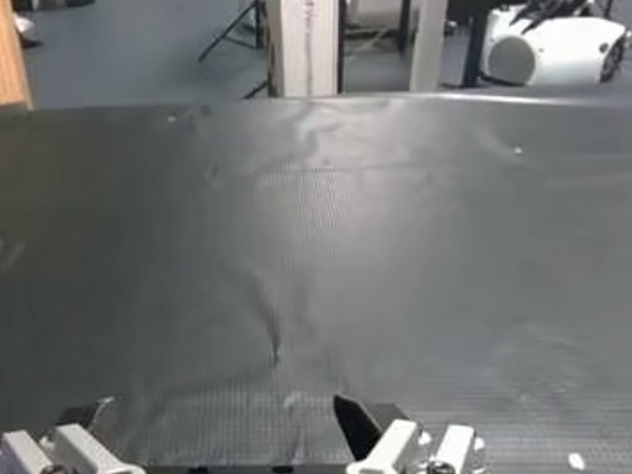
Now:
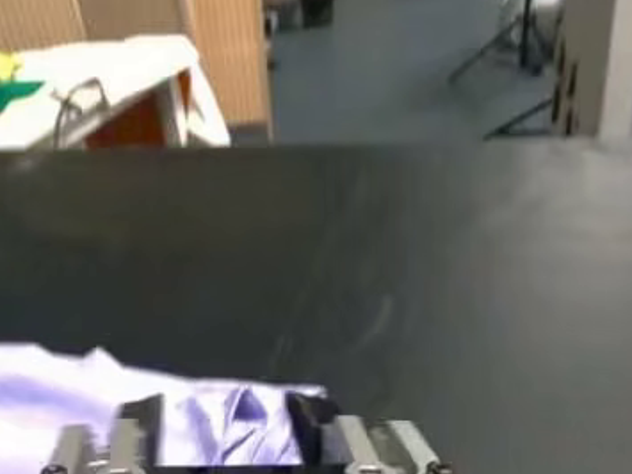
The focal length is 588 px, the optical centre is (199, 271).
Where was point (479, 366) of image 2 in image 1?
[51, 282]
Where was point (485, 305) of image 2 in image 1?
[72, 236]
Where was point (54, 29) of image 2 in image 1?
out of view
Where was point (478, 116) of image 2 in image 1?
[223, 93]
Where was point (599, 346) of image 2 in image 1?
[141, 256]
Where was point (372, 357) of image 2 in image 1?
out of view
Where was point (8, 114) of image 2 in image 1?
out of view
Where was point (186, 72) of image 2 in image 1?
out of view
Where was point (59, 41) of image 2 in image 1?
out of view
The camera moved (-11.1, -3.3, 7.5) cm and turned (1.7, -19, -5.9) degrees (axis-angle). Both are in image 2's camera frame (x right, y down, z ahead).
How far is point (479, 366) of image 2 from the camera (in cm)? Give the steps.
In image 1: (51, 282)
Lens distortion: small
Without the rotation = (51, 282) rotated by (-1.7, 19, 5.9) degrees = (248, 294)
Shift in x = 248 - 479 = -231 px
Pixels from centre = 248 - 199 = 49 px
Depth = (focal length * move right - pixels from centre * move ahead) / shift = (588 * (-11.1) - 49 * 7.5) / (-231) = (-6526.8 - 367.5) / (-231) = -6894.3 / (-231) = 29.8 cm
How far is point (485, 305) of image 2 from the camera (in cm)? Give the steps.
In image 1: (72, 236)
Lens distortion: small
Without the rotation = (72, 236) rotated by (-1.7, 19, 5.9) degrees = (272, 251)
Shift in x = 272 - 485 = -213 px
Pixels from centre = 272 - 199 = 73 px
Depth = (focal length * move right - pixels from centre * move ahead) / shift = (588 * (-11.1) - 73 * 7.5) / (-213) = (-6526.8 - 547.5) / (-213) = -7074.3 / (-213) = 33.2 cm
